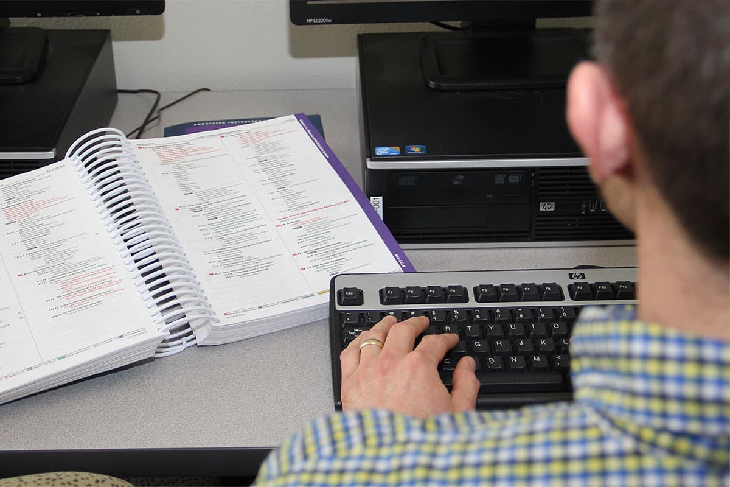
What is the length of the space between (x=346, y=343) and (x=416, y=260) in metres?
0.20

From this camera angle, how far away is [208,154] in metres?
0.95

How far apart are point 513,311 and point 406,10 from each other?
1.40 ft

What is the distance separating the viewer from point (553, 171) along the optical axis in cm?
87

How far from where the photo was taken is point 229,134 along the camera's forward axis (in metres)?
0.99

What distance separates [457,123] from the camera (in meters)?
0.92

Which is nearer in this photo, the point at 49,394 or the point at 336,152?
the point at 49,394

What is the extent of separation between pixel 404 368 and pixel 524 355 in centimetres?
11

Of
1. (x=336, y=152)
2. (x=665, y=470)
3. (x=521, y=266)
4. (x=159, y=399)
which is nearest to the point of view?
(x=665, y=470)

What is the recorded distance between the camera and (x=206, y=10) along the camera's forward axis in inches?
47.0

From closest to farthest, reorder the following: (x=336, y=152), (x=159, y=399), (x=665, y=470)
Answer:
(x=665, y=470) → (x=159, y=399) → (x=336, y=152)

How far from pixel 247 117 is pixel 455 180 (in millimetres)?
411

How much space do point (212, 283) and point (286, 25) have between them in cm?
57

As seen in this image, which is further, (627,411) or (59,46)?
(59,46)

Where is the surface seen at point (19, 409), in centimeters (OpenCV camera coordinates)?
(-30, 14, 68)

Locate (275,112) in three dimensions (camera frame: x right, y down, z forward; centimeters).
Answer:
(-13, -19, 117)

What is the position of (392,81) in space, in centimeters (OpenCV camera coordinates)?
(4, -21, 102)

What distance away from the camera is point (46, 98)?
3.22 feet

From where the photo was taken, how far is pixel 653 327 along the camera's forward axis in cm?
37

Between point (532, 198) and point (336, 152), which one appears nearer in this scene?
point (532, 198)

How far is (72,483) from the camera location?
0.62 m

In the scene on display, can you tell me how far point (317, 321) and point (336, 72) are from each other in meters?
0.58

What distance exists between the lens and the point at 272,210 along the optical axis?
0.88m
